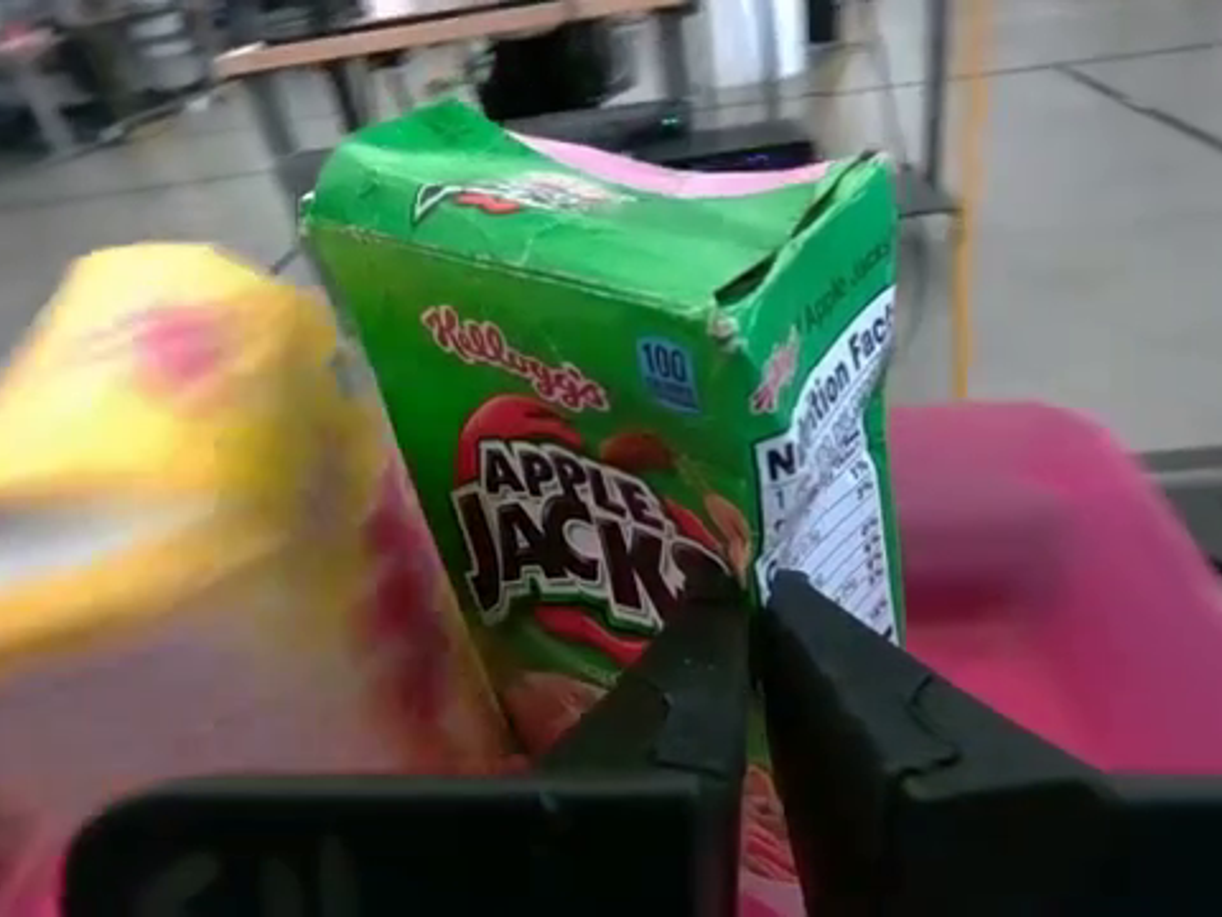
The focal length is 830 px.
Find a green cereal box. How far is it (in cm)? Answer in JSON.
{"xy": [640, 421], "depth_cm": 9.6}
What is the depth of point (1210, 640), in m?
0.156
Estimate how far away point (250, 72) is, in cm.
207.9
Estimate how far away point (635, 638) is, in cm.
11.4
